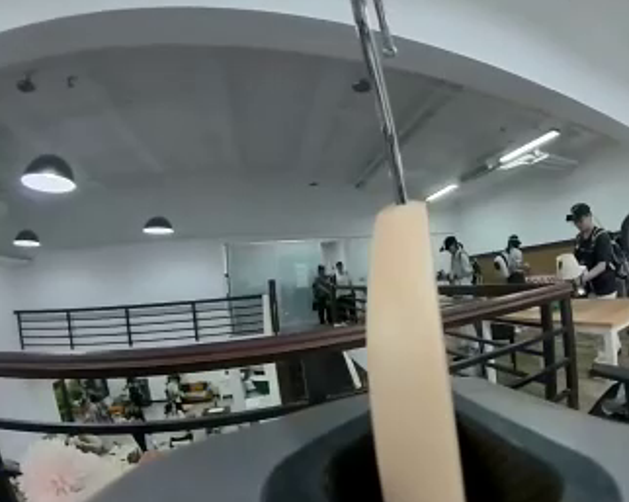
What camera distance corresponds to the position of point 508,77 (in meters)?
1.212

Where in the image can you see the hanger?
(411,374)

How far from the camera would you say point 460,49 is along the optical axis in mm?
1145

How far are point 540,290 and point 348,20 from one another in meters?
1.511

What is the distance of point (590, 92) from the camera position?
131.4 centimetres

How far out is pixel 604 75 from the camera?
1407 mm

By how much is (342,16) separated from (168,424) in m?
1.624

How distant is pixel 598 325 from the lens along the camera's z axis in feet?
3.696

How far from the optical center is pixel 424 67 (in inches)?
49.61

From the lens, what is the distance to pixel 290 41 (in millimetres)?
1166

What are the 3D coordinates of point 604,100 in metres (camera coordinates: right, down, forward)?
(2.057, -1.181, 1.339)

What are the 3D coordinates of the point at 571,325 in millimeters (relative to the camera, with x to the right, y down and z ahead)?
(1332, 428, 1155)

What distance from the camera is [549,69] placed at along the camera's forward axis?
4.123 ft
